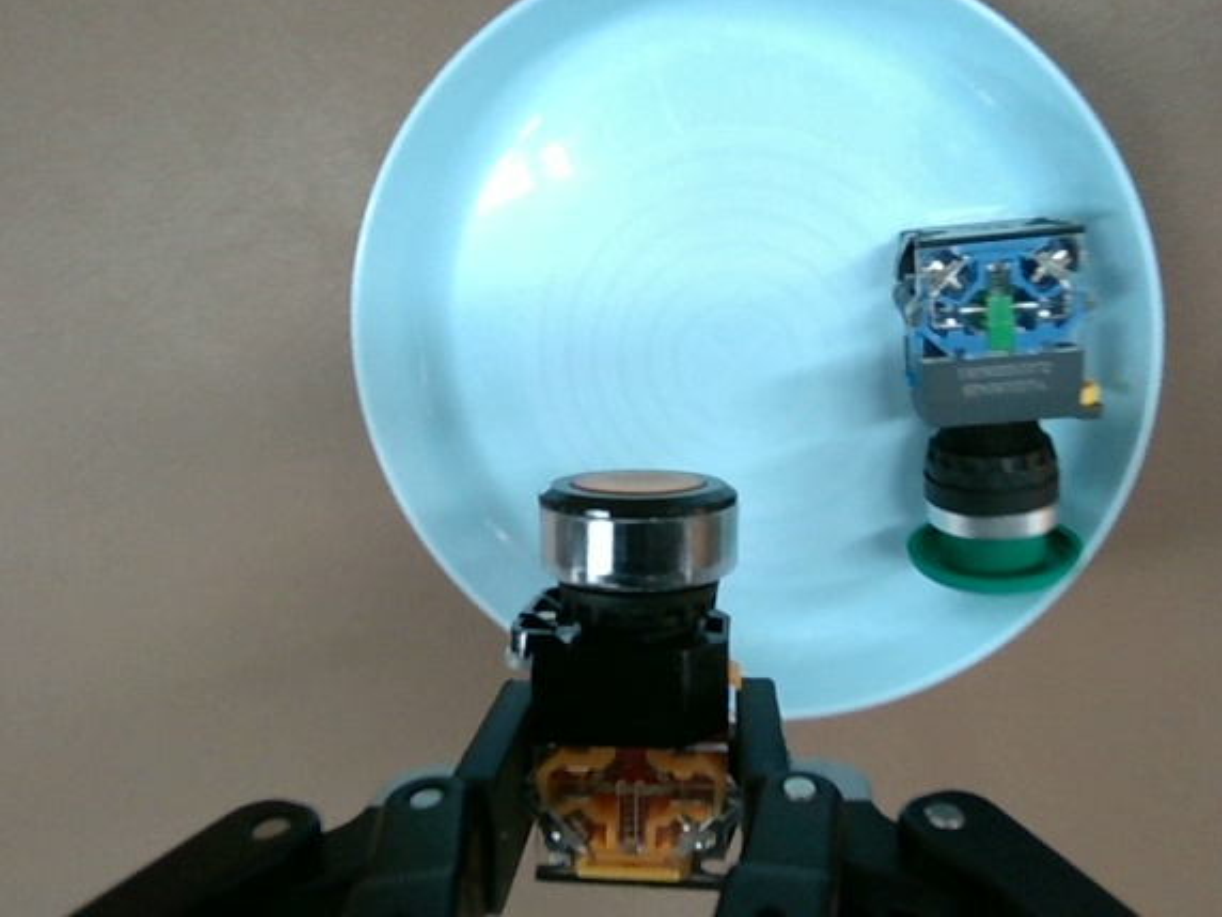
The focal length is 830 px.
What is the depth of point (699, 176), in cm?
19.3
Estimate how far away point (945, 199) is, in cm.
18.6
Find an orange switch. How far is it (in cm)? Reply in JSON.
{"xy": [633, 747], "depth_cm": 13.8}
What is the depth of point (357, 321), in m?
0.201
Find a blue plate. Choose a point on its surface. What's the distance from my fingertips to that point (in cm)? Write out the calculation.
Where the fingertips would meet: at (638, 726), depth ~ 16.4 cm
Blue plate: at (641, 210), depth ~ 19.7 cm
Ahead = object depth - fingertip depth = 19.7 - 16.4 = 3.3 cm
Right of the fingertips ~ -0.1 cm
Down from the fingertips ~ -11.0 cm
Straight-line distance = sqrt(ahead**2 + right**2 + down**2) = sqrt(3.3**2 + (-0.1)**2 + (-11.0)**2) = 11.5 cm
